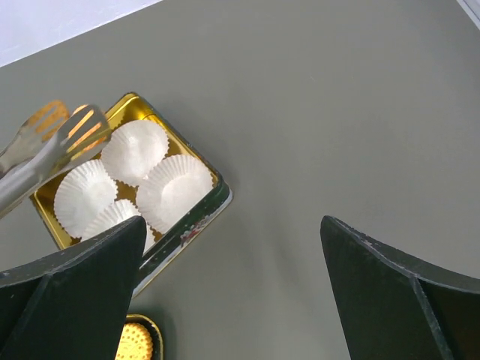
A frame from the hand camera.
> Which is more near to the fingers, the orange round cookie at column 136, row 346 or the gold tin at column 132, row 108?
orange round cookie
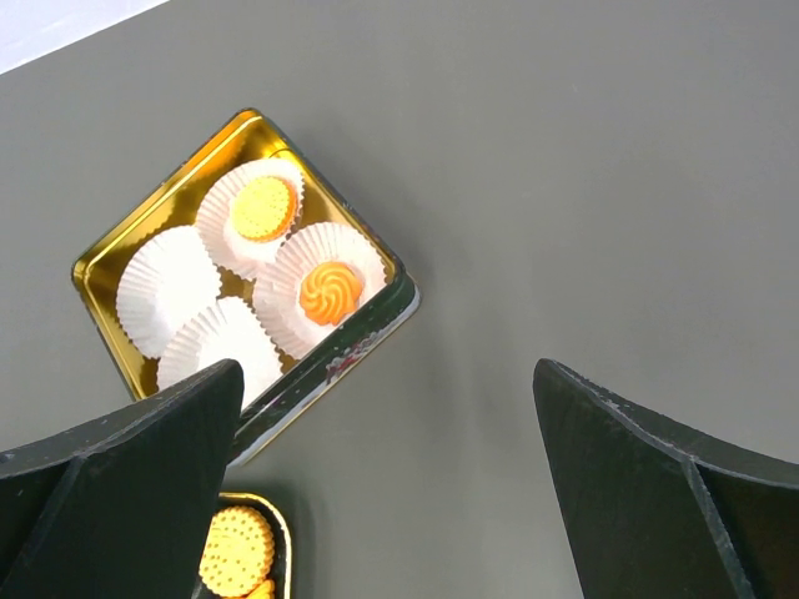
> Which is more near to the fingers, the tray at column 251, row 136 or the orange cookie at column 240, row 543?
orange cookie
